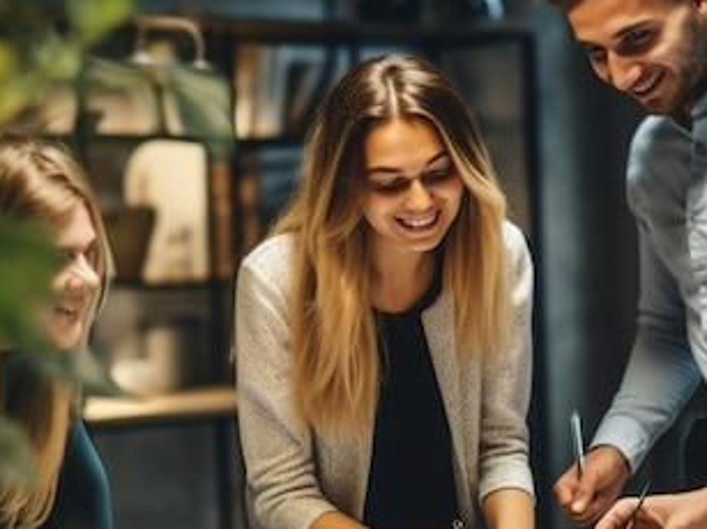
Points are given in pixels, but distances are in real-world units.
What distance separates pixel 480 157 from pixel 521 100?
3335 millimetres

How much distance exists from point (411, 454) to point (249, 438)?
0.27 metres

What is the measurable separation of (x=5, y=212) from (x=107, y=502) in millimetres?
496

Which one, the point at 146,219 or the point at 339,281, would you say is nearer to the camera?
the point at 339,281

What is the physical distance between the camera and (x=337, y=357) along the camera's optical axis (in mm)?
2489

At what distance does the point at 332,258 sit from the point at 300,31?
2.99 meters

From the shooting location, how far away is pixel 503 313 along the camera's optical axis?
2642 mm

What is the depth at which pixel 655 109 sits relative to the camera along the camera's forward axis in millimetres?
2831

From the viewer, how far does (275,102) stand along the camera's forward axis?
551 cm

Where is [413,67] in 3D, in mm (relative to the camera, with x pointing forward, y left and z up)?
(2589, -91, 300)

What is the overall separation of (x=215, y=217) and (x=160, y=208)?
0.18 m

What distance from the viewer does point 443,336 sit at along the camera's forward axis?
263 cm

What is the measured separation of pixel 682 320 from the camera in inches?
122

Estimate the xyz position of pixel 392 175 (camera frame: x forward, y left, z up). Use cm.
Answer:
(251, -6, 13)

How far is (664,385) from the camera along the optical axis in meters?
3.00

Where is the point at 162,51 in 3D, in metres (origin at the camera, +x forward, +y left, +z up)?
(5.20, 0.58, 0.65)

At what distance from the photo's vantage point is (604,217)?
6.14 m

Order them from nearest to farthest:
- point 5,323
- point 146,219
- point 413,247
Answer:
1. point 5,323
2. point 413,247
3. point 146,219

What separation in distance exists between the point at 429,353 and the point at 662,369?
59cm

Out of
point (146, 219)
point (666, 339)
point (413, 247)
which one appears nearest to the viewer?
point (413, 247)

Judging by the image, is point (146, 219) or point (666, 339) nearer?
point (666, 339)

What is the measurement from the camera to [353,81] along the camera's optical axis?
259 cm

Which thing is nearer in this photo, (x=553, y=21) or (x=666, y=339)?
(x=666, y=339)
